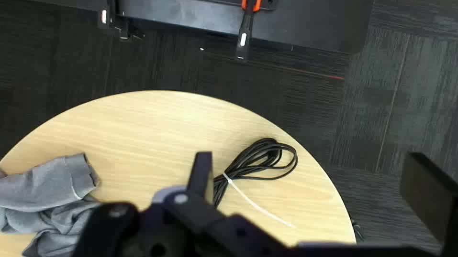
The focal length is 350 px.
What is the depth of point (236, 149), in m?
0.78
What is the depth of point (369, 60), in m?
1.56
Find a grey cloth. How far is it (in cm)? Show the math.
Location: (38, 201)
Edge pixels: (18, 233), (96, 183)
Span in the image = √((96 − 18)² + (233 − 183)²) = 93 px
True span ≈ 19.1 cm
Depth = focal length × true span ÷ span in the image = 350 × 19.1 ÷ 93 = 71.9 cm
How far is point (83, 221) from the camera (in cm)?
71.9
